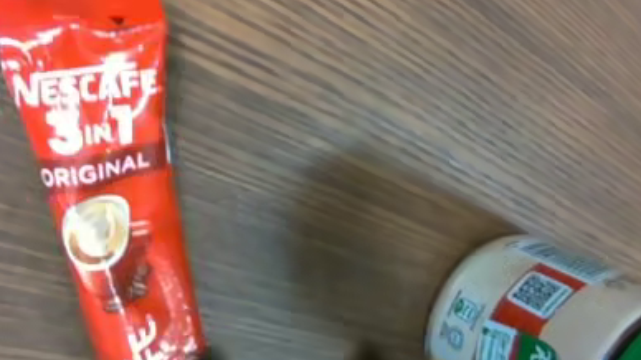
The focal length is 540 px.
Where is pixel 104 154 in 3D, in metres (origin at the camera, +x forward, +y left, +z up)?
(0.099, 0.041, 0.005)

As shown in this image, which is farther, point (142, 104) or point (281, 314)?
point (281, 314)

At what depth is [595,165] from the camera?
220mm

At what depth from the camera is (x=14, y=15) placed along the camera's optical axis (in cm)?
8.7

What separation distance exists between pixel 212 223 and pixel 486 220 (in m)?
0.103

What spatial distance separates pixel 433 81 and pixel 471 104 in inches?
0.72

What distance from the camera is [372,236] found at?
17.2 centimetres

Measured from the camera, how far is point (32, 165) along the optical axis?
0.393 ft

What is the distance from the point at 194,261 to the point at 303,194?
0.037 m

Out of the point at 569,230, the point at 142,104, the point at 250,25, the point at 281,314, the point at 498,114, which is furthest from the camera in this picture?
the point at 569,230

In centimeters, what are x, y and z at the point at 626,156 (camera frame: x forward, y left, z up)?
(22.9, -12.7, 1.0)

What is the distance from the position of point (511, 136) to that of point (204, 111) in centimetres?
11.2

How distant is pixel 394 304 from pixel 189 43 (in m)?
0.109

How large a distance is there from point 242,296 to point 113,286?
52 millimetres

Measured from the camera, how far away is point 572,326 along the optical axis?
0.149 meters

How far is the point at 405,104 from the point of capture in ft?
0.550

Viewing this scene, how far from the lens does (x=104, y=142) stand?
98 mm

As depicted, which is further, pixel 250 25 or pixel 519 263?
pixel 519 263

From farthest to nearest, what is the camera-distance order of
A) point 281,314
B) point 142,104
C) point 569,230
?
point 569,230 → point 281,314 → point 142,104

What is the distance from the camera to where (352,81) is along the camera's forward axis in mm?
157

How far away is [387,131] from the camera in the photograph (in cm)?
16.6

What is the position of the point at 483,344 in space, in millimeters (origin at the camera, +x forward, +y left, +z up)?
(167, -50, -51)
